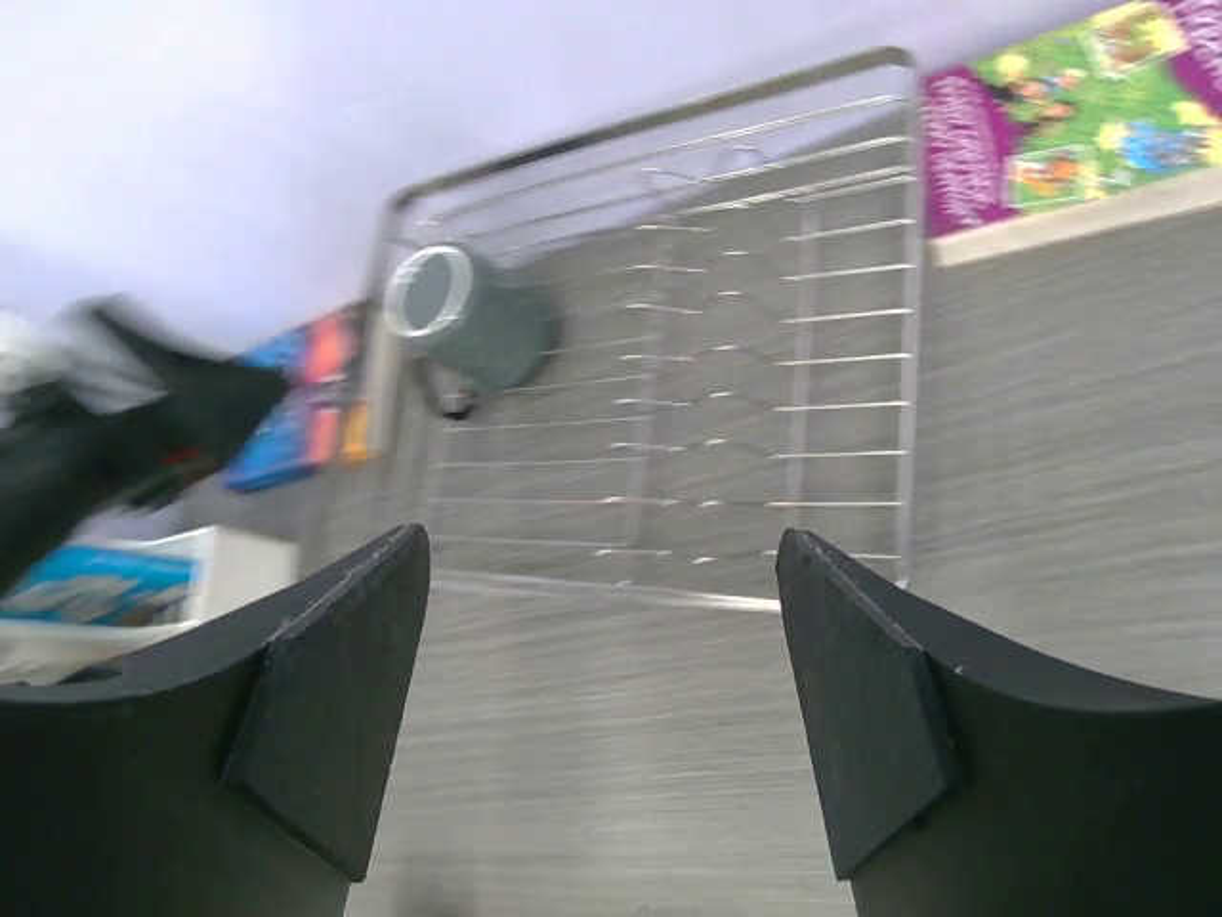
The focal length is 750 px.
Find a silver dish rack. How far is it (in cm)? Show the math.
Pixel: (722, 243)
Endpoints: (605, 583), (626, 121)
Size in the image = sqrt((626 - 605)^2 + (583 - 121)^2) = 462 px
Physical size ≈ 32.2 cm
Distance from the camera = focal length * physical size / size in the image = 750 * 32.2 / 462 = 52.3 cm
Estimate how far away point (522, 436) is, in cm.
60.2
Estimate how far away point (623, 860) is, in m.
0.459
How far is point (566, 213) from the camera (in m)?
0.607
